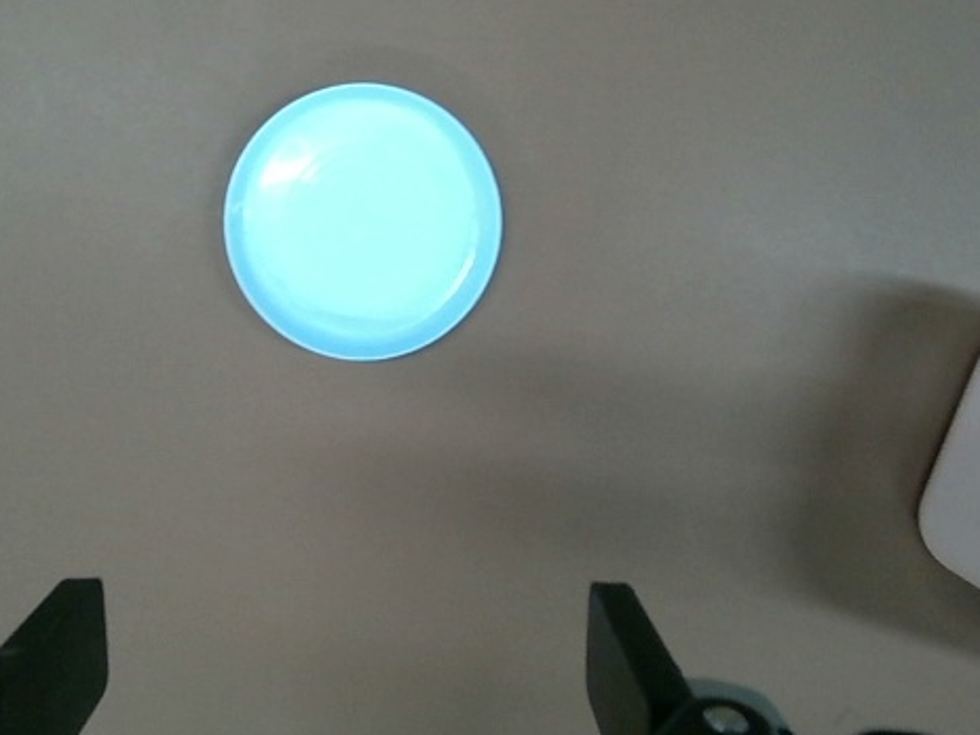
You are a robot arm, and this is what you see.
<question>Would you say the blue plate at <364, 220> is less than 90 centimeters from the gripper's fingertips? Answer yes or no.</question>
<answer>Yes.</answer>
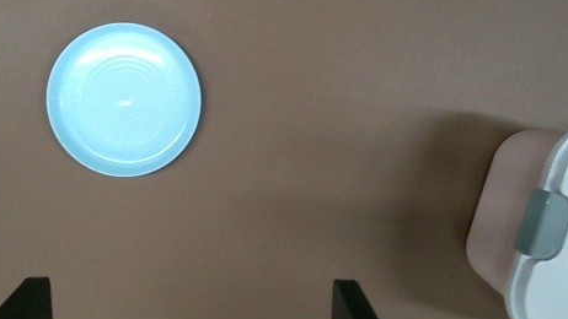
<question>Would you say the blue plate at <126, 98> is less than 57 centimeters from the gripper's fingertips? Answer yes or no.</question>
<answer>Yes.</answer>
